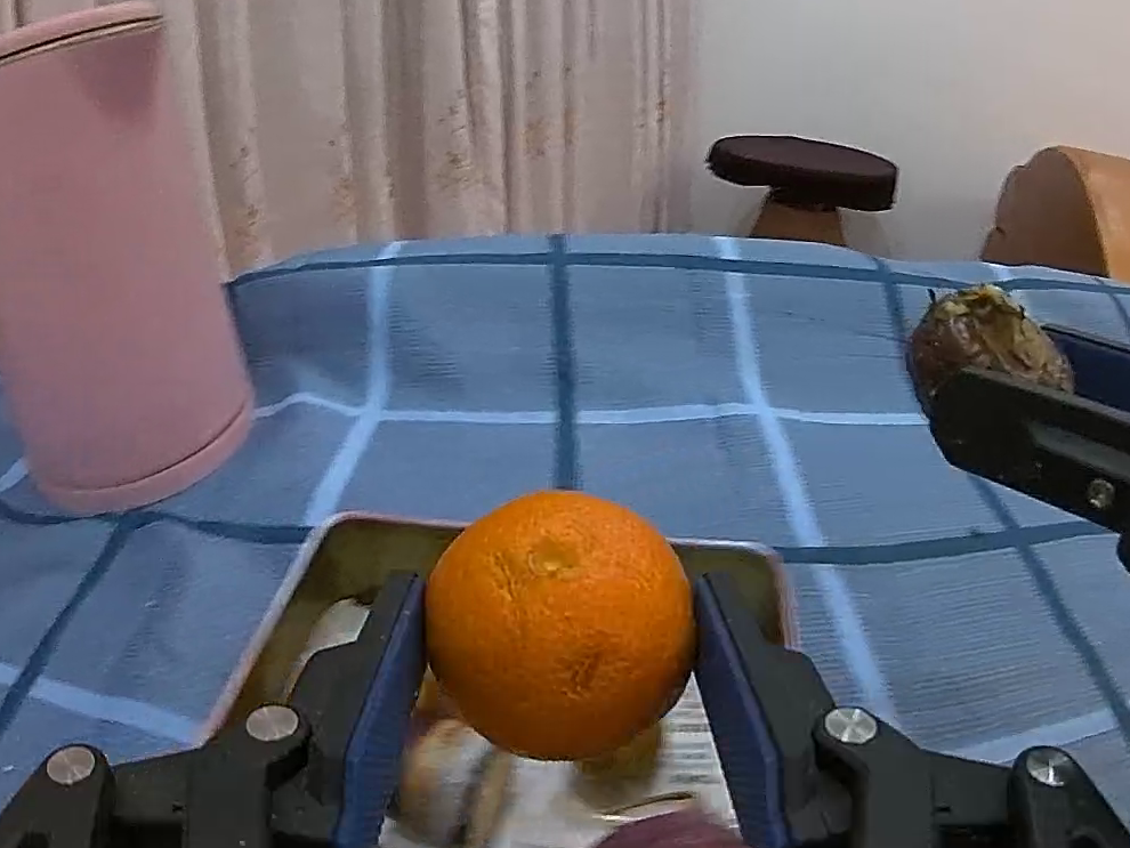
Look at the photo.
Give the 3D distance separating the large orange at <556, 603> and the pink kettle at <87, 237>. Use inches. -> About 10.4 inches
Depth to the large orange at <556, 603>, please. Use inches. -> About 4.0 inches
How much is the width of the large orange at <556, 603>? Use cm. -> About 4.3 centimeters
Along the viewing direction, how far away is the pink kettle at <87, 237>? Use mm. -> About 243 millimeters
